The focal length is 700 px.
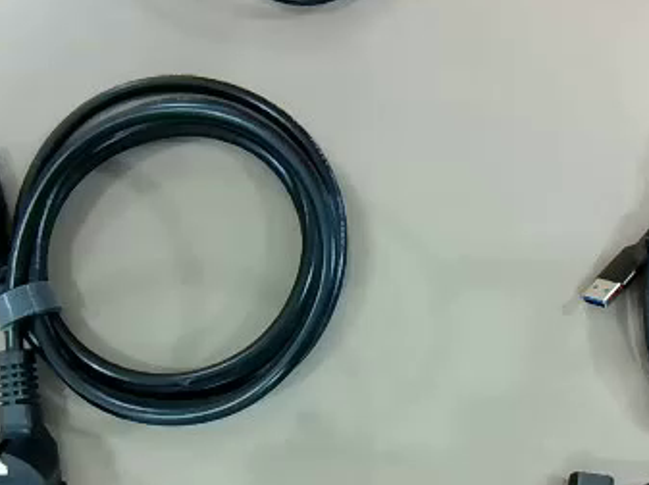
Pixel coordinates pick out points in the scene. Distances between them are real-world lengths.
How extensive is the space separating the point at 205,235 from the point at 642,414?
194 mm

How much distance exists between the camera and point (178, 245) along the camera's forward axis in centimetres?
25.6

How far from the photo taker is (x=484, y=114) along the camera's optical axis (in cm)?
28.8

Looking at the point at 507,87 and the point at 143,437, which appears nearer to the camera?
the point at 143,437

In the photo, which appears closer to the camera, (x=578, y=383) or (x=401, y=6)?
(x=578, y=383)

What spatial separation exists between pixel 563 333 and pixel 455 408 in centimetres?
5.6

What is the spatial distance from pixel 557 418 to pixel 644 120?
147 millimetres

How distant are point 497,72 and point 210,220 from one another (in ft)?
0.460

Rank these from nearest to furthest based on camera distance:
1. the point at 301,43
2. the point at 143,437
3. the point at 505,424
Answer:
1. the point at 143,437
2. the point at 505,424
3. the point at 301,43

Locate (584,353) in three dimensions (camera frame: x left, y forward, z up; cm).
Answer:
(-10.7, 26.9, -4.4)

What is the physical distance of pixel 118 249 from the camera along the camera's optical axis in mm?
252

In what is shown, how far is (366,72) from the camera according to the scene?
0.285 m

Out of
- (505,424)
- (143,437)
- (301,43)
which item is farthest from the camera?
(301,43)

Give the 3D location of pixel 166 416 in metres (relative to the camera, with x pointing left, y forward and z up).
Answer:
(0.054, 0.226, -0.058)

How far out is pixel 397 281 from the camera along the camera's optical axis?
0.265m

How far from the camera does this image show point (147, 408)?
0.738 feet

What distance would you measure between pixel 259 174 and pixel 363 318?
0.068 meters

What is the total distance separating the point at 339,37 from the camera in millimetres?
287

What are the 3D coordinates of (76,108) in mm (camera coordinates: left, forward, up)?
(96, 257, 54)

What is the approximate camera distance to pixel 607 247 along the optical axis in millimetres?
282

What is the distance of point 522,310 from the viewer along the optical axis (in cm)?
26.9

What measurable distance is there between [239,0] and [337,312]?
0.139 m

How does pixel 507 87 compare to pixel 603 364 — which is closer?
pixel 603 364
